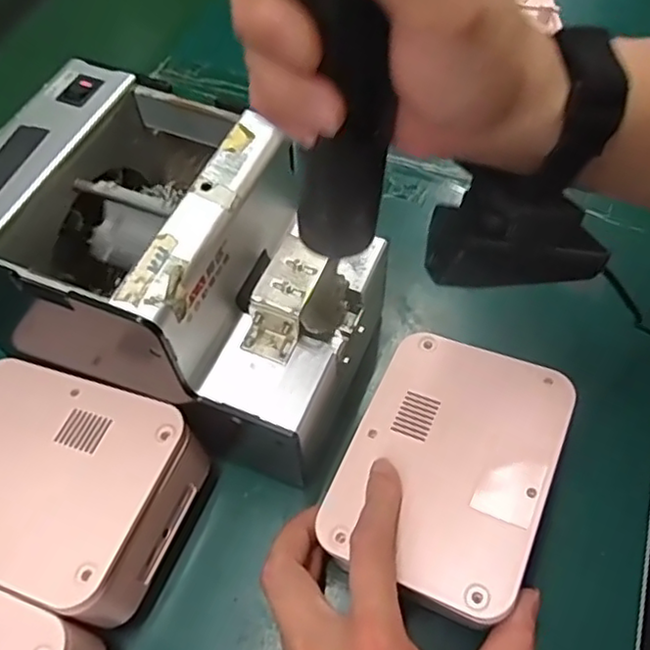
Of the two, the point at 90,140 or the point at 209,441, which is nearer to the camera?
the point at 90,140

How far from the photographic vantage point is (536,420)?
32.4cm

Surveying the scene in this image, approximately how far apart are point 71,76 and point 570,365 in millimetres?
317

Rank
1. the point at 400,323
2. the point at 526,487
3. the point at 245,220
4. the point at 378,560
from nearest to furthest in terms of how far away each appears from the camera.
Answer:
the point at 378,560 < the point at 526,487 < the point at 245,220 < the point at 400,323

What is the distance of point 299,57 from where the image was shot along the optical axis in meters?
0.193

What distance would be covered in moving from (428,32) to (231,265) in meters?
0.198

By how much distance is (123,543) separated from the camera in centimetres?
30.7

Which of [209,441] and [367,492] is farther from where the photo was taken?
[209,441]

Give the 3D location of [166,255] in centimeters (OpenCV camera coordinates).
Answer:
(-6.5, -2.9, 27.7)

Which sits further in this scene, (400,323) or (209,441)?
(400,323)

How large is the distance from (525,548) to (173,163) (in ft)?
0.904

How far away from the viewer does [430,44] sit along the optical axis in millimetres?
172

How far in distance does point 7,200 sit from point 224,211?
0.096 meters

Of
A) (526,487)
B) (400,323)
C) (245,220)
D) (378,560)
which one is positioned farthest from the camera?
(400,323)

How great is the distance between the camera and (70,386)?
13.88 inches

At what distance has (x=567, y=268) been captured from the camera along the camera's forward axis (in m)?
0.265

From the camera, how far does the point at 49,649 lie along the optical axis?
287 mm

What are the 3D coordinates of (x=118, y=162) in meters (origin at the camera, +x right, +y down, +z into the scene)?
(-0.107, -0.086, 0.351)

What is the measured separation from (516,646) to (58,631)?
0.194 m

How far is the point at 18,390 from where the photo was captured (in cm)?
35.7

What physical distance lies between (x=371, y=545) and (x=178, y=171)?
233 millimetres

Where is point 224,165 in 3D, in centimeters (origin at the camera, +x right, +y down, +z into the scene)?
(-4.5, -7.3, 30.2)

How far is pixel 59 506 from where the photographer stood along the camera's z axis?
0.316 metres
